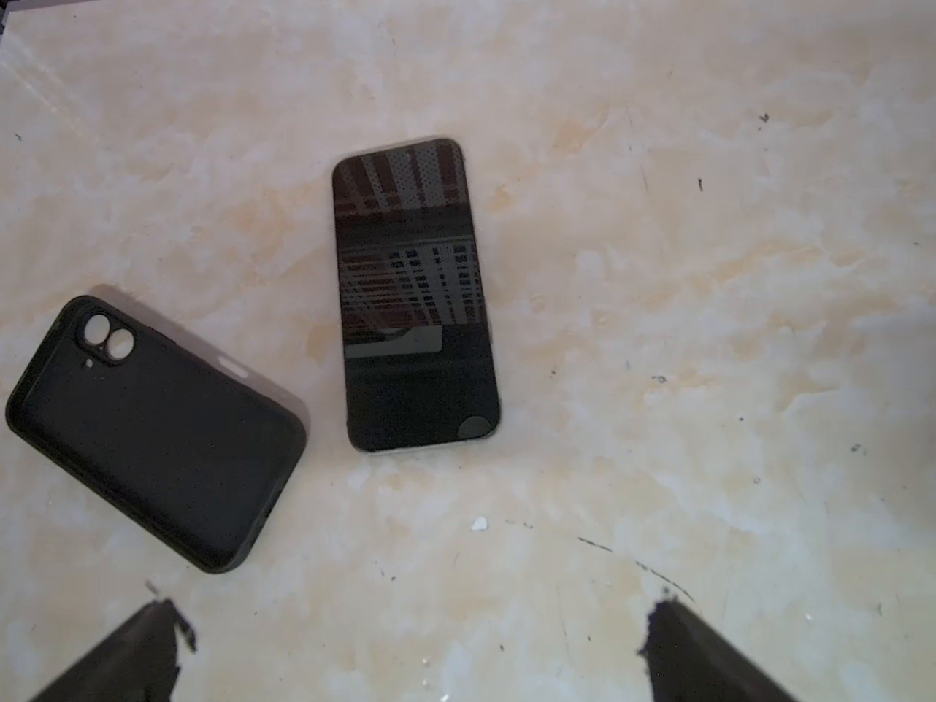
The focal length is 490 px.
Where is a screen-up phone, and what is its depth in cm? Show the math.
Position in the image: (416, 298)
Opposite edges: (388, 148), (427, 445)
Size in pixels = √((427 − 388)² + (445 − 148)²) = 300 px
Actual size ≈ 14.5 cm
Depth = focal length × actual size ÷ size in pixels = 490 × 14.5 ÷ 300 = 23.7 cm
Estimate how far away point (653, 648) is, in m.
0.093
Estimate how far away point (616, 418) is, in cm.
21.7
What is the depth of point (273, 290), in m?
0.258
